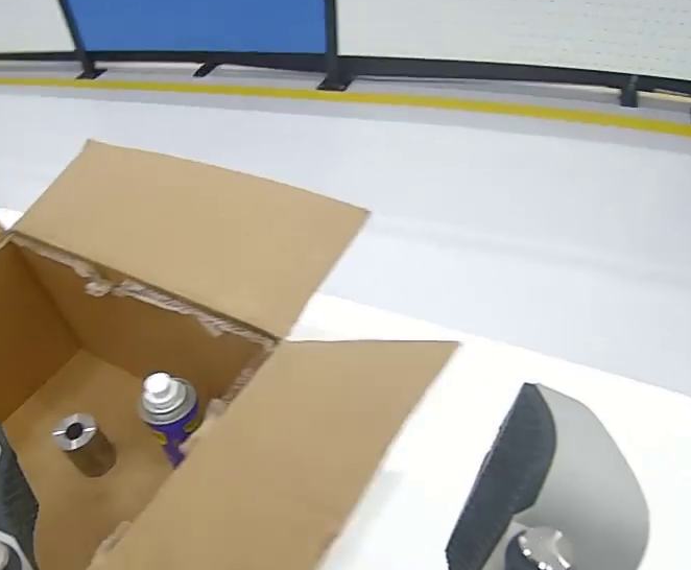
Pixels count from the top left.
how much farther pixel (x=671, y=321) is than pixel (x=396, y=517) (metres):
1.03
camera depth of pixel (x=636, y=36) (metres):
2.07
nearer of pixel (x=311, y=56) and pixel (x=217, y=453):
pixel (x=217, y=453)
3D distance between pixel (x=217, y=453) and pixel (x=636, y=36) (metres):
2.34
